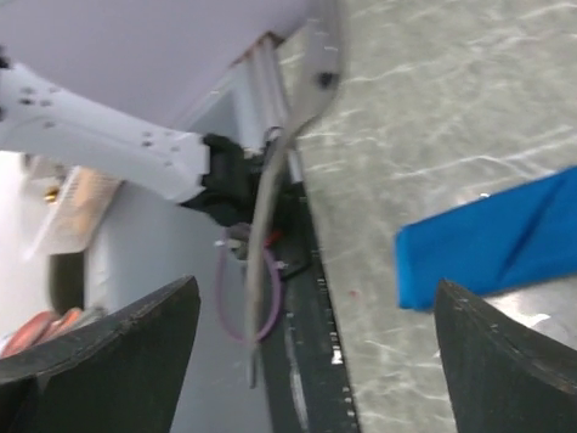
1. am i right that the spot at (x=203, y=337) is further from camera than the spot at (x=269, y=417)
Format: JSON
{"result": true}
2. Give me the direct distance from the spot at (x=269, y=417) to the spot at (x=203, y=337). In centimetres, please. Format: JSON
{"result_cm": 17.1}
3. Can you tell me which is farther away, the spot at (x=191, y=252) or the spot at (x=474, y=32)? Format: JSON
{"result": "spot at (x=191, y=252)"}
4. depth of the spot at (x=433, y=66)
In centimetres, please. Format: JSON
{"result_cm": 52.2}
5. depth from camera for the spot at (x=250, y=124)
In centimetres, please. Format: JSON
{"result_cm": 73.0}
